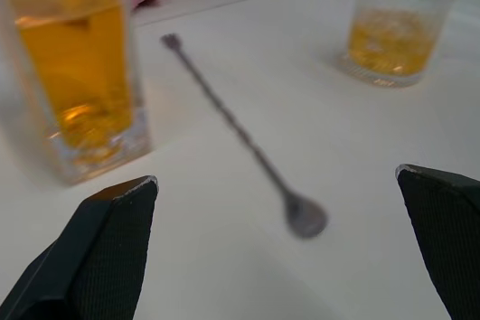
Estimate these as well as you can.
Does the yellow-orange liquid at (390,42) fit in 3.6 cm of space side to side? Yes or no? no
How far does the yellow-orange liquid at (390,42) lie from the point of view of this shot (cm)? 27.1 cm
